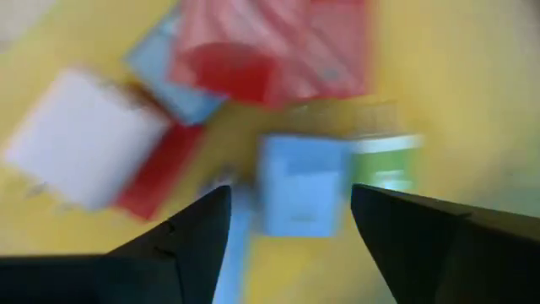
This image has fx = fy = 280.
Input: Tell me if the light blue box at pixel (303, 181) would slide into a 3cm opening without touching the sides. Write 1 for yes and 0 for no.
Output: 0
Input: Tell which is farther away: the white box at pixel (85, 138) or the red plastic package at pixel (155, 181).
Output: The red plastic package.
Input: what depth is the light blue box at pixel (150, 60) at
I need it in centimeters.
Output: About 11.8cm.
